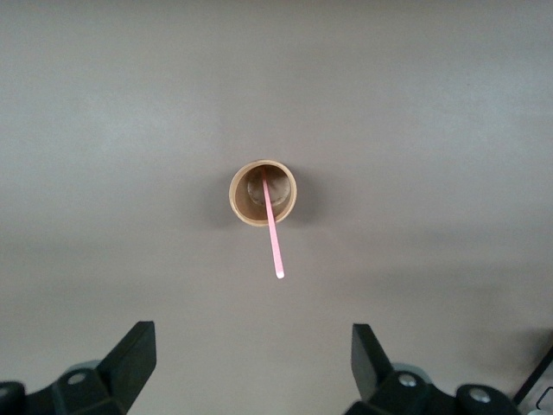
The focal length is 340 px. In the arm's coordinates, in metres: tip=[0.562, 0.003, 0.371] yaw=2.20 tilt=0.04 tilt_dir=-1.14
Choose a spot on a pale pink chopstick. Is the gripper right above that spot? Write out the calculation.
Pale pink chopstick: pixel (279, 268)
Going straight down, the gripper lands at: (278, 221)
Gap right in the picture ≈ 0.007 m
Gap up in the picture ≈ -0.020 m
Picture right, in the arm's axes = (cos(yaw), sin(yaw)) = (cos(2.20), sin(2.20)) = (-0.589, 0.808)
Picture up, in the arm's axes = (-sin(yaw), cos(yaw)) = (-0.808, -0.589)
Move = gap right × picture right + gap up × picture up = 0.007 × (-0.589, 0.808) + (-0.020) × (-0.808, -0.589) = (0.012, 0.017) m
New position = tip + move = (0.562, 0.003) + (0.012, 0.017) = (0.574, 0.020) m
Distance to move = √(0.012² + 0.017²) = 0.021 m
Lined up (within 0.02 m)? 0.021 ≥ 0.02, so no
